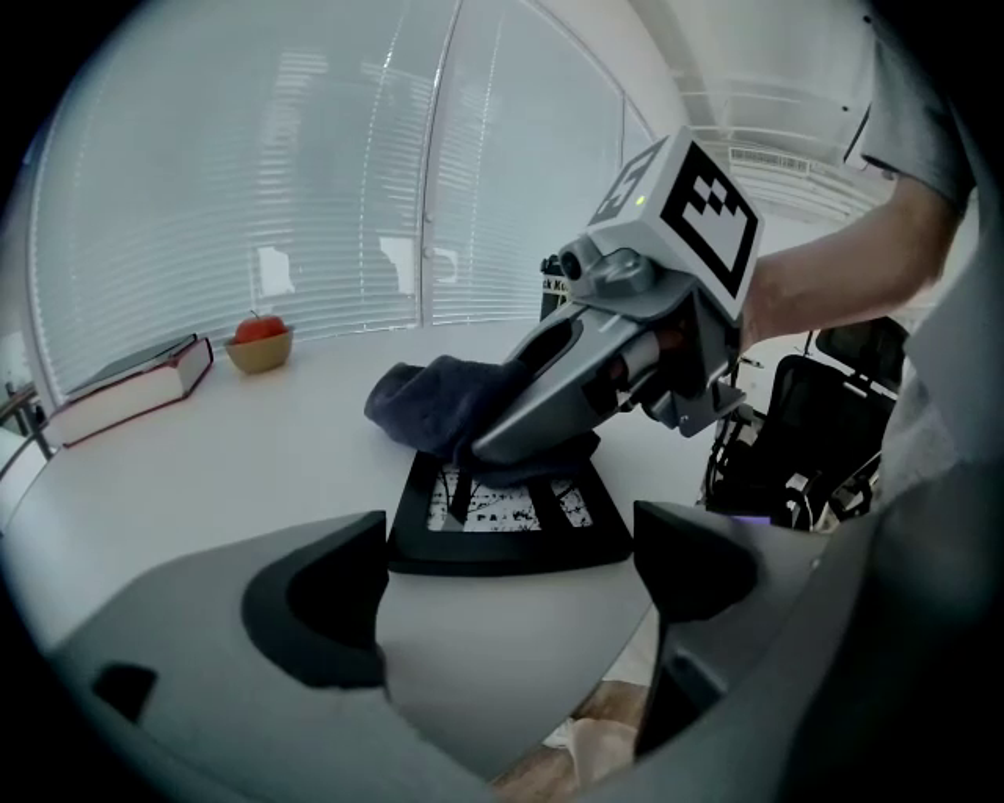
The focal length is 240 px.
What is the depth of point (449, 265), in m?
0.627
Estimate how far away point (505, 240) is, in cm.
71.3
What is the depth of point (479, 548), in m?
0.094
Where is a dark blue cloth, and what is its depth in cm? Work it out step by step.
Location: (436, 408)
Opposite edges: (460, 468), (511, 360)
Apparent size = √((511 - 460)² + (468 - 360)²) = 119 px
Actual size ≈ 6.8 cm
Distance = focal length · actual size / apparent size = 240 · 6.8 / 119 = 13.7 cm
